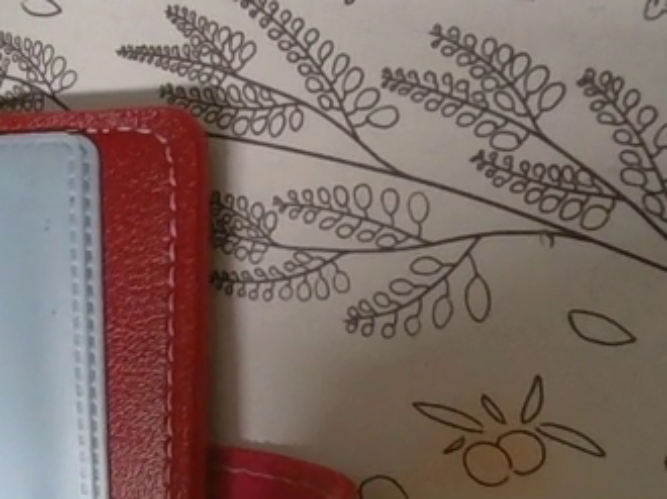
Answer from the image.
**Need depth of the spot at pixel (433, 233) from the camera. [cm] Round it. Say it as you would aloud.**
nine centimetres

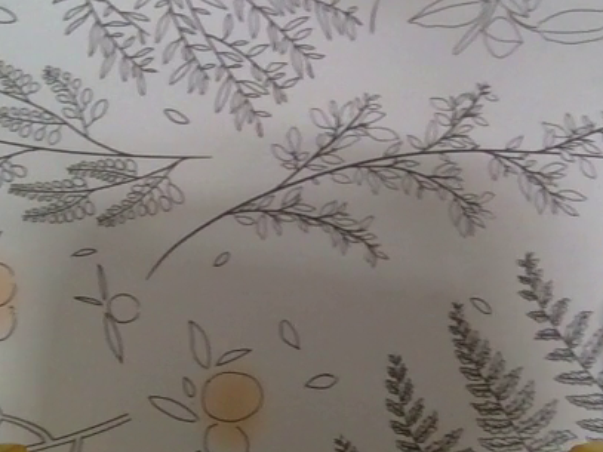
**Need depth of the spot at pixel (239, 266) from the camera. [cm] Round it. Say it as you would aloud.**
thirteen centimetres

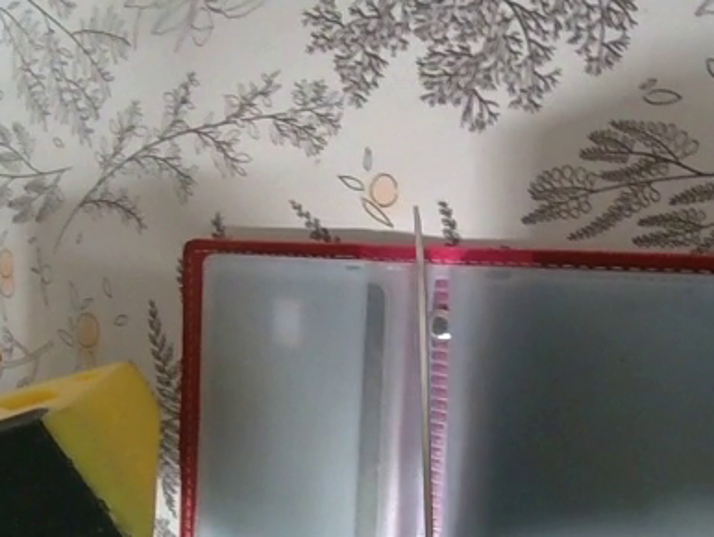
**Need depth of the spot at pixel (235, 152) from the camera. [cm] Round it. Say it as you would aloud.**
nineteen centimetres

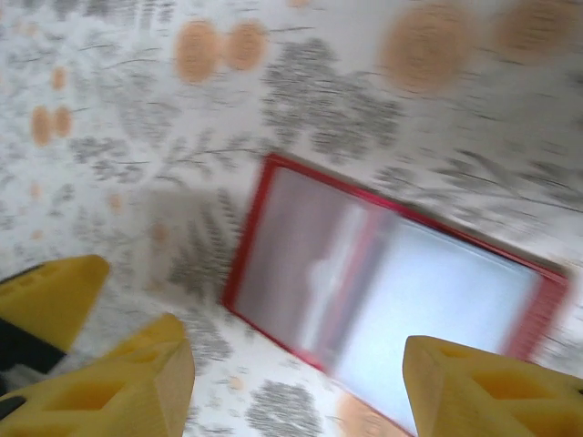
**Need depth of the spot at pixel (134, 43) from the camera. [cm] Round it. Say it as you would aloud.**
twenty-six centimetres

